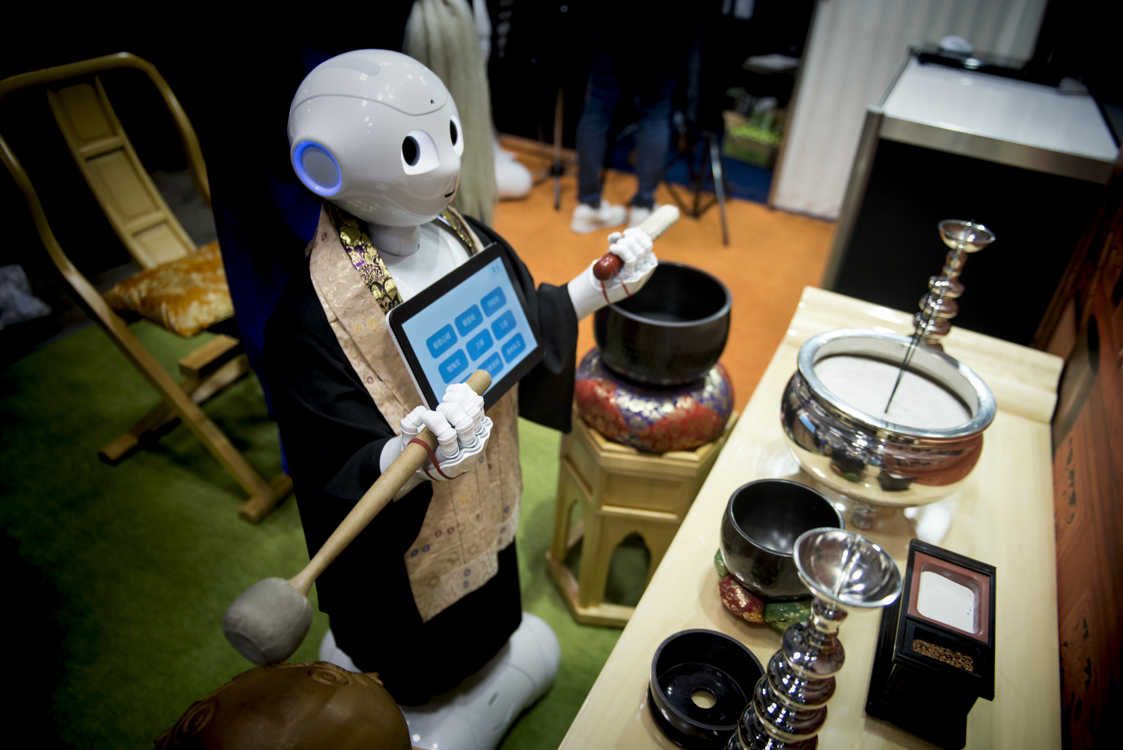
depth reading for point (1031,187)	185 cm
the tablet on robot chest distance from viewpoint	118 cm
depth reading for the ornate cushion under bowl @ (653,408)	152 cm
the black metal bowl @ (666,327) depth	140 cm
